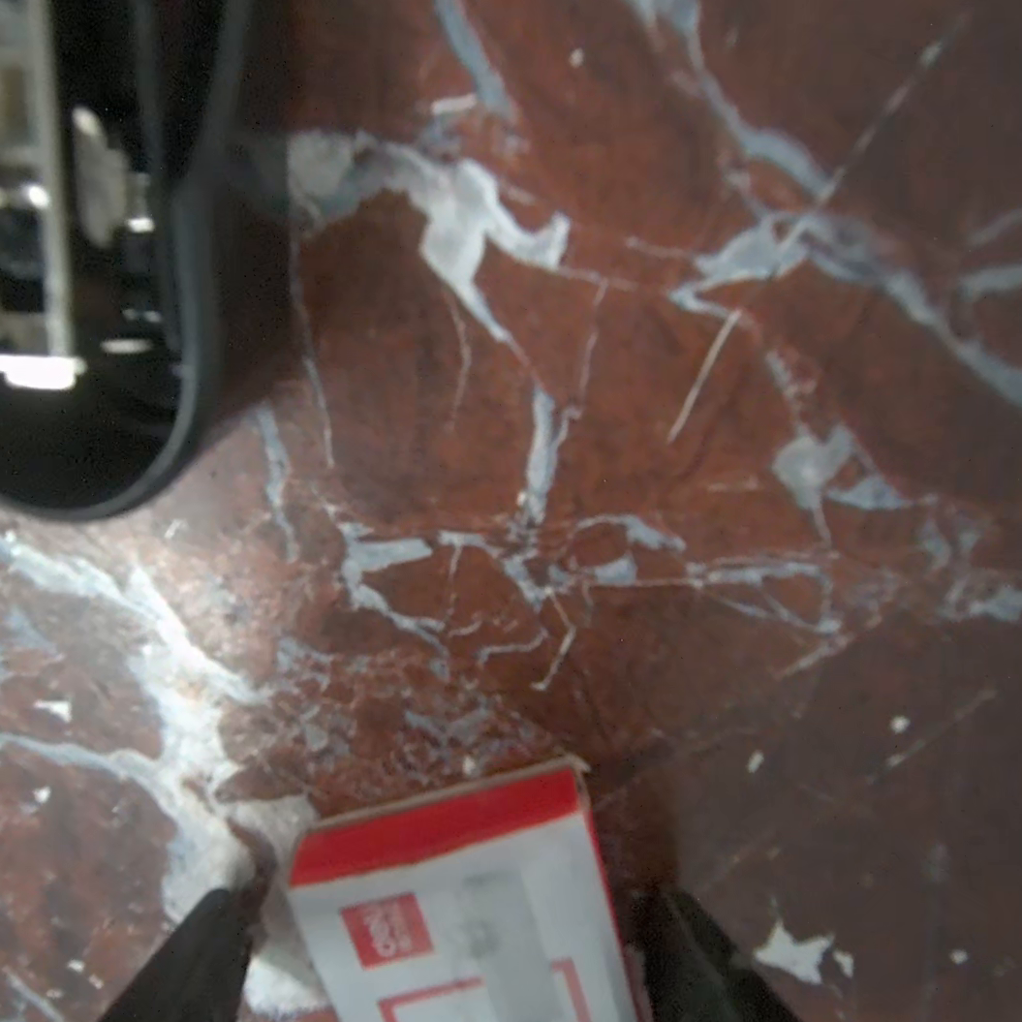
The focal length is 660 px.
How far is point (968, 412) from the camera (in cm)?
7.4
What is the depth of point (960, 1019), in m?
0.100
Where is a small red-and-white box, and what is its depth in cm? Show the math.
Position in the image: (451, 891)
Endpoints: (337, 1012), (617, 941)
Size in the image = √((617 - 337)² + (1012 - 941)²) = 289 px
Physical size ≈ 3.8 cm
Distance = focal length × physical size / size in the image = 660 × 3.8 / 289 = 8.7 cm
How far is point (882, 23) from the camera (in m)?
0.063
